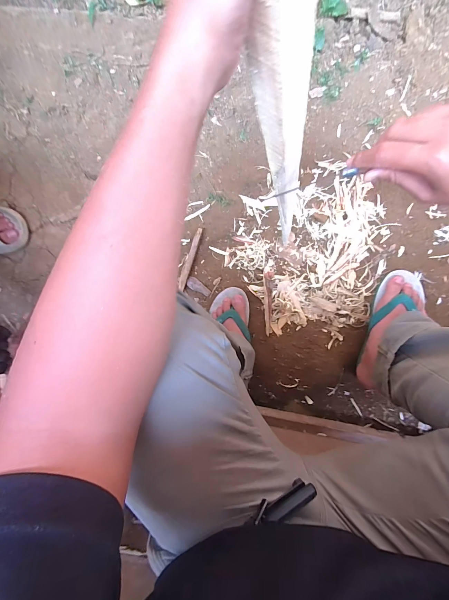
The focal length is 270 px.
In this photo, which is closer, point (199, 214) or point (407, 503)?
point (407, 503)

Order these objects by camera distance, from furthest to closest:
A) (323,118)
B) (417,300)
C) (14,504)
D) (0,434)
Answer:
(323,118) → (417,300) → (0,434) → (14,504)

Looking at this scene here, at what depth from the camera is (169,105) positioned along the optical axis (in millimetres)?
157

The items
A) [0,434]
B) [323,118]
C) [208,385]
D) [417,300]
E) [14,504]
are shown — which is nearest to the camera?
[14,504]

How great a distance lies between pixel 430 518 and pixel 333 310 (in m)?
0.405

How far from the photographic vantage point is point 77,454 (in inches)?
6.11

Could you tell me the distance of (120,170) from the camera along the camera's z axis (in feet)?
0.526

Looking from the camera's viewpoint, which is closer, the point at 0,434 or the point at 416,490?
the point at 0,434

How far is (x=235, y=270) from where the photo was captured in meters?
0.679

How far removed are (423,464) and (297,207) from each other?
0.508 meters

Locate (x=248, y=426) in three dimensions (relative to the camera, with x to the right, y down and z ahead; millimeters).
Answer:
(28, 147, 316)

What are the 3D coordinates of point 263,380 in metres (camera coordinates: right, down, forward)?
(0.097, 0.204, 0.683)

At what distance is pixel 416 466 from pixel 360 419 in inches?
16.91

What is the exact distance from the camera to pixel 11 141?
2.290 ft

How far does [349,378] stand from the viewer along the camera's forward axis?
66.3cm

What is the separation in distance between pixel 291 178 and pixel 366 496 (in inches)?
16.30

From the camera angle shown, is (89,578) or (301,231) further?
(301,231)

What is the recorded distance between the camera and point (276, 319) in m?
0.656

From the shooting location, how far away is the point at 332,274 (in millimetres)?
607

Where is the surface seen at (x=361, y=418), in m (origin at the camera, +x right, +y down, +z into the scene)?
(0.350, 0.301, 0.690)

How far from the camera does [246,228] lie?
0.671m

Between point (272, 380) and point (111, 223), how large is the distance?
0.605m

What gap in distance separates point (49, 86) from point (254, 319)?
0.785m
